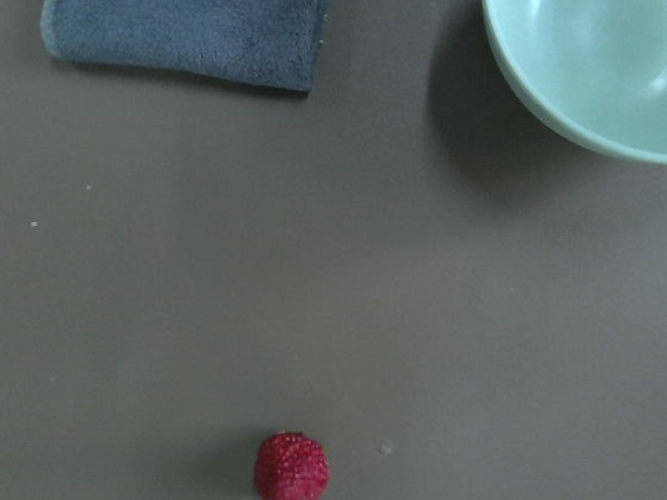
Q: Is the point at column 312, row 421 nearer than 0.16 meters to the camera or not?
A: Nope
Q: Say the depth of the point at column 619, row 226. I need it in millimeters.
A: 239 millimeters
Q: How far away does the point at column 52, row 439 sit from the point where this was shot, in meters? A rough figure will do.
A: 0.26 meters
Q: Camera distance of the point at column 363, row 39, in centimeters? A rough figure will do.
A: 25 centimeters
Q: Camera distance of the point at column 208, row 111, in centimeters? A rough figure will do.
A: 25 centimeters
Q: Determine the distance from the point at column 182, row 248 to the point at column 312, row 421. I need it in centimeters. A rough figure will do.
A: 10 centimeters
